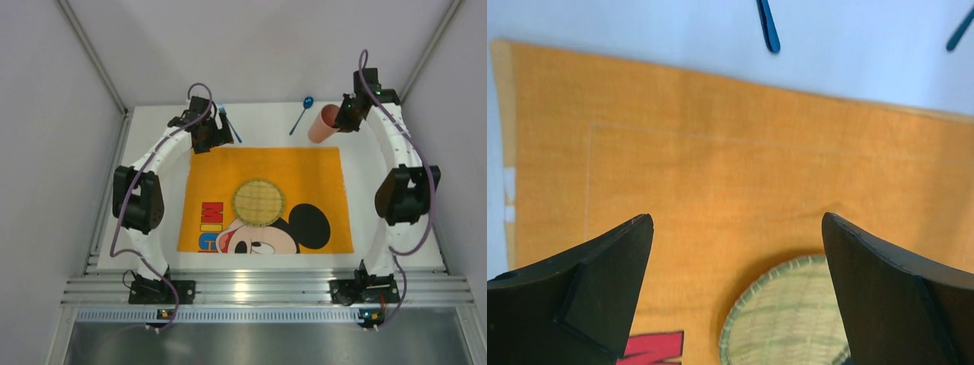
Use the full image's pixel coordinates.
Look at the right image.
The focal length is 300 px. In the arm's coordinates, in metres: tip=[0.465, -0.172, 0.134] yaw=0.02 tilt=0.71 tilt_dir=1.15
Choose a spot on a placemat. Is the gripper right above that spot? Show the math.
Placemat: pixel (714, 151)
Going straight down, the gripper lands at: (692, 176)
Offset right in the picture ≈ 0.019 m
Offset up in the picture ≈ 0.021 m
Picture right, in the arm's axes = (cos(yaw), sin(yaw)) = (cos(0.02), sin(0.02)) = (1.000, 0.020)
Picture up, in the arm's axes = (-sin(yaw), cos(yaw)) = (-0.020, 1.000)
Move = offset right * picture right + offset up * picture up = 0.019 * (1.000, 0.020) + 0.021 * (-0.020, 1.000) = (0.019, 0.021) m
Goal = tip + move = (0.465, -0.172) + (0.019, 0.021) = (0.484, -0.151) m
Length of the move = sqrt(0.019^2 + 0.021^2) = 0.028 m
Lined up (within 0.02 m)? 0.028 >= 0.02, so no
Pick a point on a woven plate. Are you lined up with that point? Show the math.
Woven plate: pixel (788, 319)
Going straight down, the gripper lands at: (692, 176)
Offset right in the picture ≈ 0.099 m
Offset up in the picture ≈ -0.170 m
Picture right, in the arm's axes = (cos(yaw), sin(yaw)) = (cos(0.02), sin(0.02)) = (1.000, 0.020)
Picture up, in the arm's axes = (-sin(yaw), cos(yaw)) = (-0.020, 1.000)
Move = offset right * picture right + offset up * picture up = 0.099 * (1.000, 0.020) + (-0.170) * (-0.020, 1.000) = (0.102, -0.168) m
Goal = tip + move = (0.465, -0.172) + (0.102, -0.168) = (0.567, -0.340) m
Length of the move = sqrt(0.102^2 + (-0.168)^2) = 0.197 m
Lined up (within 0.02 m)? 0.197 >= 0.02, so no
